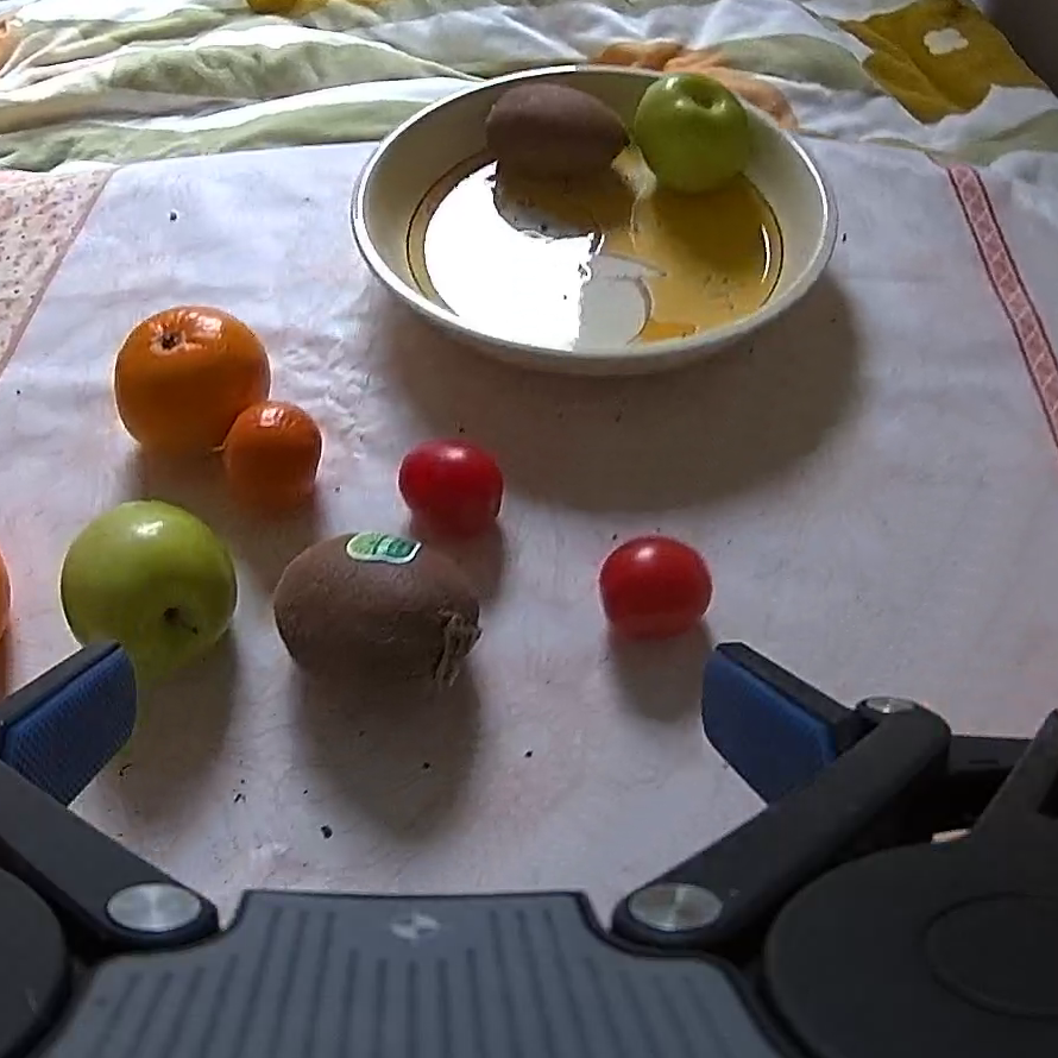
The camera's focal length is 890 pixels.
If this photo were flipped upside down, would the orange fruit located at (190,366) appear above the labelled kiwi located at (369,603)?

no

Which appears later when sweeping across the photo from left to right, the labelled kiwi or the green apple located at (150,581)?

the labelled kiwi

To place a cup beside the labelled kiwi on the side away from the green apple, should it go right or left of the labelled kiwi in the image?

right

